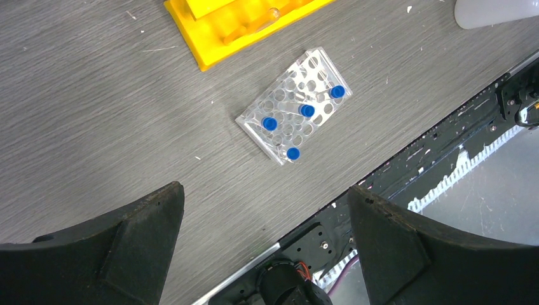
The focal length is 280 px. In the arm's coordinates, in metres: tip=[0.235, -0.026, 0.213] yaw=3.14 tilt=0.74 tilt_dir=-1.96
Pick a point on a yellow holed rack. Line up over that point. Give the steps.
Yellow holed rack: pixel (221, 25)
Spot straight below the gripper: (212, 138)
Offset right in the picture ≈ 0.012 m
Offset up in the picture ≈ 0.126 m
Picture right, in the arm's axes = (cos(yaw), sin(yaw)) = (cos(3.14), sin(3.14)) = (-1.000, 0.002)
Picture up, in the arm's axes = (-sin(yaw), cos(yaw)) = (-0.002, -1.000)
Move = offset right × picture right + offset up × picture up = 0.012 × (-1.000, 0.002) + 0.126 × (-0.002, -1.000) = (-0.012, -0.126) m
Target = tip + move = (0.235, -0.026) + (-0.012, -0.126) = (0.223, -0.152) m
Distance to move = √((-0.012)² + (-0.126)²) = 0.127 m
Already lined up (within 0.02 m)? 0.127 ≥ 0.02, so no
